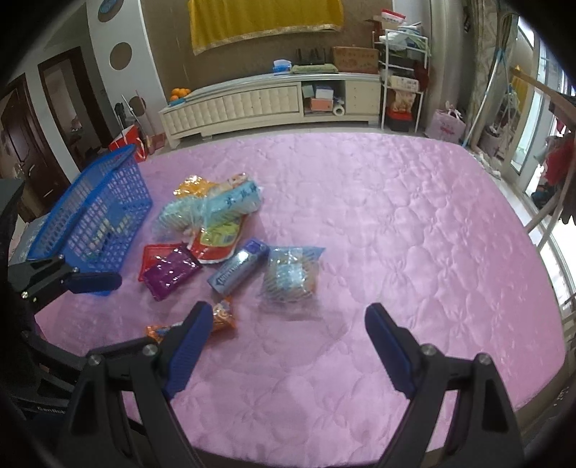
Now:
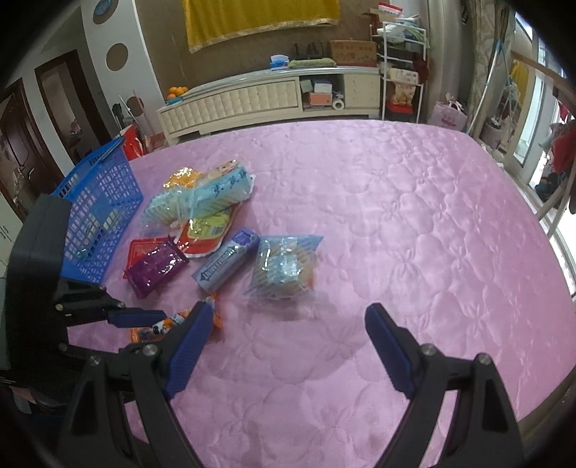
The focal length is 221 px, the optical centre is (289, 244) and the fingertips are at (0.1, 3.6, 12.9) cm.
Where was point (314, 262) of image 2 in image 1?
[317, 270]
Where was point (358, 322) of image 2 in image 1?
[355, 322]
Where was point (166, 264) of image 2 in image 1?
[182, 269]
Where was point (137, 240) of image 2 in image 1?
[150, 245]
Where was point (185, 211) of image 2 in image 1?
[197, 220]
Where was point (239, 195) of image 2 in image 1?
[249, 207]
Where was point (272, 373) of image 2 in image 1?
[280, 366]
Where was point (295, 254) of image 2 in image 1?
[301, 263]
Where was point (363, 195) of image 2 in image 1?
[361, 209]
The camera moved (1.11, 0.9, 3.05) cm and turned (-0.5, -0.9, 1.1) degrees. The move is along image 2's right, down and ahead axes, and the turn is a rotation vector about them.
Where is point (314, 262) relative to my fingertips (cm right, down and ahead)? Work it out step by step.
Same point in image 1: (317, 270)
Lens distortion: small
Corrected for the turn = (317, 270) rotated by (0.5, 0.9, -1.1) degrees = (321, 268)
Parallax in x = 321 - 314 = 7 px, too small to triangulate
Depth ≈ 21.8 cm
Right of the camera = (x - centre x) * depth / focal length = (314 - 289) * 21.8 / 221 = 2.5 cm
Down from the camera = (y - centre y) * depth / focal length = (262 - 244) * 21.8 / 221 = 1.8 cm
From the fingertips = (right, down, depth) - fingertips = (2.5, 1.8, 21.8) - (0.1, 3.6, 12.9) = (2.4, -1.8, 8.9) cm
Between the fingers? no
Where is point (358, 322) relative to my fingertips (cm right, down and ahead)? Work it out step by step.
Same point in image 1: (355, 322)
Lens distortion: small
Corrected for the turn = (355, 322) rotated by (0.5, 0.9, -1.1) degrees = (360, 319)
Parallax in y = 319 - 322 = -3 px, too small to triangulate
Depth ≈ 18.2 cm
Right of the camera ≈ 6.2 cm
Down from the camera ≈ 7.0 cm
From the fingertips = (right, down, depth) - fingertips = (6.2, 7.0, 18.2) - (0.1, 3.6, 12.9) = (6.1, 3.4, 5.3) cm
Between the fingers? no
